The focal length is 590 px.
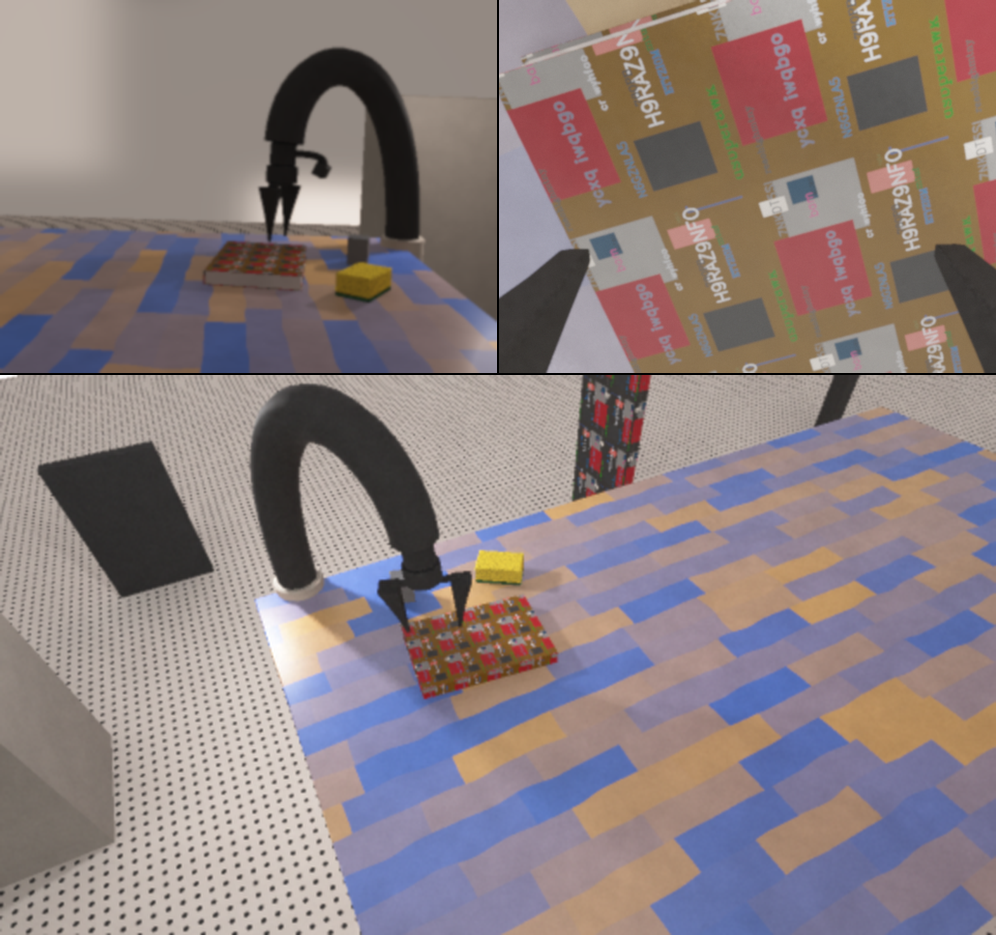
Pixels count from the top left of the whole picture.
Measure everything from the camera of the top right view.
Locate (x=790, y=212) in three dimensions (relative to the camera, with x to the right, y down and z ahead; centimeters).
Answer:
(1.1, 0.7, 15.2)

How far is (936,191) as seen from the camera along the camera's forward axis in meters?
0.152

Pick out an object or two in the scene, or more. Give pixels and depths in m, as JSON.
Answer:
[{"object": "book", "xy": [809, 174], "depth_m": 0.148}]

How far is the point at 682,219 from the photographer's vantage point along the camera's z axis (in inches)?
5.98

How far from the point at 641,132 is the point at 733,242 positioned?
0.038m

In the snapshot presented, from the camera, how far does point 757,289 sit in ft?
0.531

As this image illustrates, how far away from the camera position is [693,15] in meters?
0.132

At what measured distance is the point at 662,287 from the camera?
0.160m

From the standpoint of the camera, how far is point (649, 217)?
15.1cm

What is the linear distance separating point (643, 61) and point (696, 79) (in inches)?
0.50

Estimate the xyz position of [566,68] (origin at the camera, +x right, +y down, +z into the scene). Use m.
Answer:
(-0.042, -0.027, 0.135)

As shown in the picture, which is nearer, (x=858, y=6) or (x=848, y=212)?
(x=858, y=6)

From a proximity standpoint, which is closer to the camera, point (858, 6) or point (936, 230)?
point (858, 6)

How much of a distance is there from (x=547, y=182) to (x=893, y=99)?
8.7cm

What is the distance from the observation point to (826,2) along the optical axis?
0.431 ft

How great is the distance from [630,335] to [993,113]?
113 millimetres

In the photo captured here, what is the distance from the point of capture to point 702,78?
0.137m
